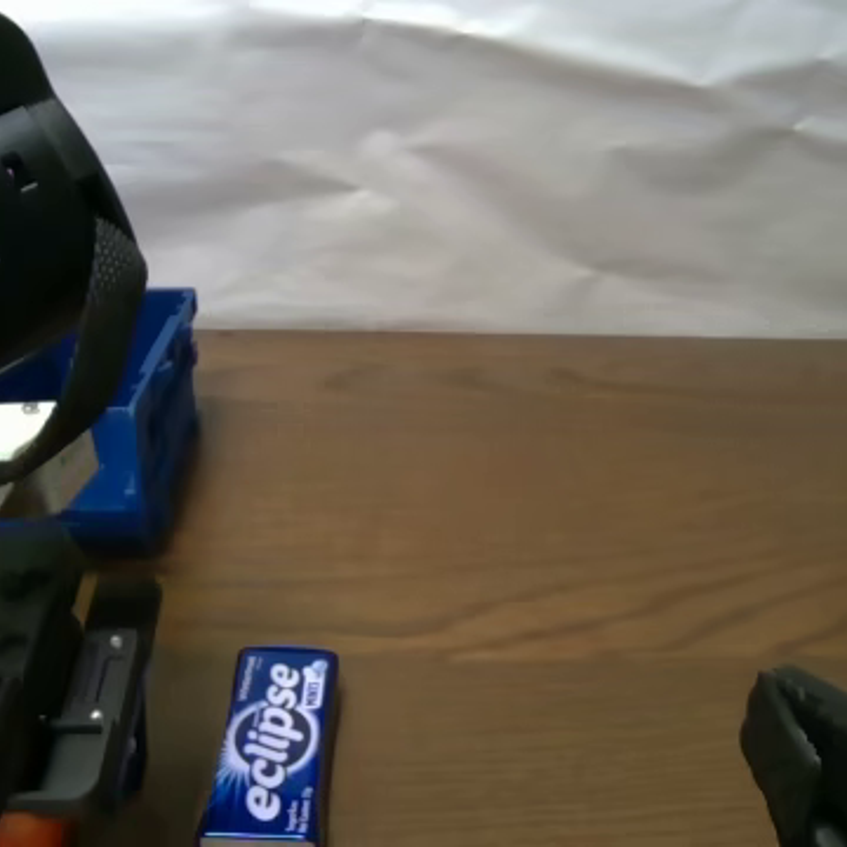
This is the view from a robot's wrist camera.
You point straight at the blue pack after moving 4.2 centimetres left and 14.5 centimetres down.
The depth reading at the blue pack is 24.2 centimetres.
